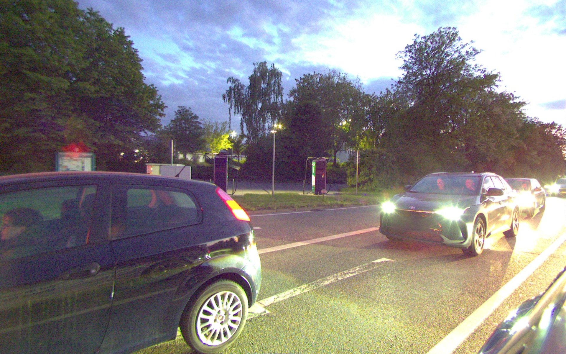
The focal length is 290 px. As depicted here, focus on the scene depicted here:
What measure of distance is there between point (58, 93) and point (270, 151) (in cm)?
2129

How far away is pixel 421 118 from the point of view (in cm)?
3241

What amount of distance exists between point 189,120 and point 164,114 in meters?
23.4

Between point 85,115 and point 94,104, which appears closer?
point 94,104

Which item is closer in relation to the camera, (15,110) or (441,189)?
(441,189)

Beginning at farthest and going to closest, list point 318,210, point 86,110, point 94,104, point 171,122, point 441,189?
point 171,122
point 86,110
point 94,104
point 318,210
point 441,189

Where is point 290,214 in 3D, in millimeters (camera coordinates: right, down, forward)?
(436, 1449, 10872)

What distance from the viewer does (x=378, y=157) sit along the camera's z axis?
24.6 m

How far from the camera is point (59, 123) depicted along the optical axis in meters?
16.6

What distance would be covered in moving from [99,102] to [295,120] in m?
22.2

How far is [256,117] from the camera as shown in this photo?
35.1 metres

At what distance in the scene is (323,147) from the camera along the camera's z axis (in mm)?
40139

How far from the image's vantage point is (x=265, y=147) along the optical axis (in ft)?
109

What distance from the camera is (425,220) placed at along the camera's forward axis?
5.60 metres

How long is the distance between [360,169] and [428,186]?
55.7 feet

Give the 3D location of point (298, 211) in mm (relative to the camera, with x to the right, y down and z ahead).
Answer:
(759, 1442, 11623)

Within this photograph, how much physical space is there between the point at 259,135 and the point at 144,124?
1532 centimetres

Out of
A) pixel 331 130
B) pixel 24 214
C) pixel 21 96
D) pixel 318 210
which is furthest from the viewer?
pixel 331 130

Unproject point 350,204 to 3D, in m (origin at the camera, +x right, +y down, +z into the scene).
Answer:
(3.40, 1.42, 14.09)

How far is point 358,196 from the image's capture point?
1778 centimetres

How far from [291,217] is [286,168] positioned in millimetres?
25477

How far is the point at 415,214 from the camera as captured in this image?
5.73 metres

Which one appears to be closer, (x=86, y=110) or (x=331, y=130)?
(x=86, y=110)
